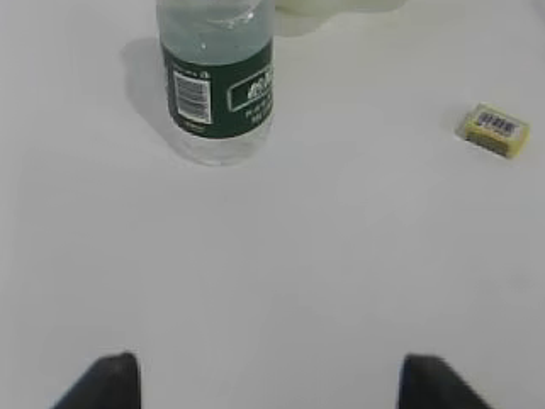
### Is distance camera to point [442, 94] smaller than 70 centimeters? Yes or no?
yes

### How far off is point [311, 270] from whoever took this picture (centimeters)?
42.6 centimeters

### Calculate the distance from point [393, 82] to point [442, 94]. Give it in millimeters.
31 millimeters

